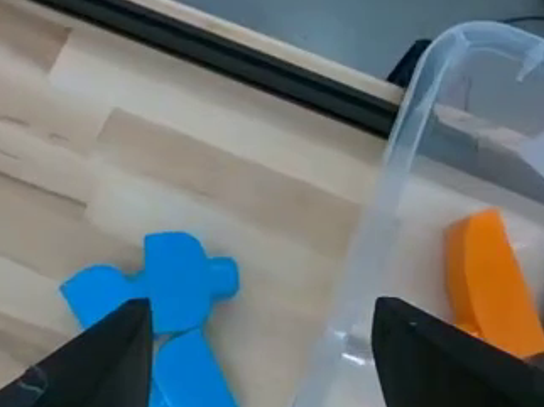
Query: Is it untrue that the orange block near (490, 298) is not left of the blue block near (186, 372)?
Result: no
Query: To widen the gap between the orange block near (490, 298) and the blue block near (186, 372) by moving only the orange block near (490, 298), should it be shoved left or right in the image?
Result: right
Query: Sorting by position in the frame with the highest in the image listed first, which of the blue block near (186, 372) or the orange block near (490, 298) comes first?
Result: the orange block
